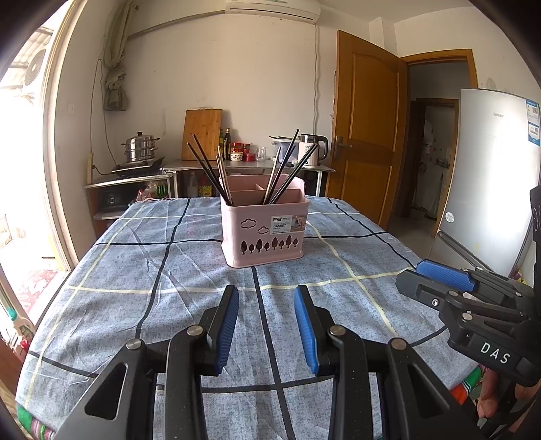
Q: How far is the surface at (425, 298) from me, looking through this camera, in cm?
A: Approximately 11 centimeters
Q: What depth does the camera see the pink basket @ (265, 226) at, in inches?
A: Approximately 14 inches
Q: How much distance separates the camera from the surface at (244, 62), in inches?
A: Approximately 51 inches
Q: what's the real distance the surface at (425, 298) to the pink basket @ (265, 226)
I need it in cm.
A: Approximately 27 centimeters
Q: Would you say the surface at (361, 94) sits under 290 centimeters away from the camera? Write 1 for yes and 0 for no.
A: 1
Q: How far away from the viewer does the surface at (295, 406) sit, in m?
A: Approximately 0.15 meters
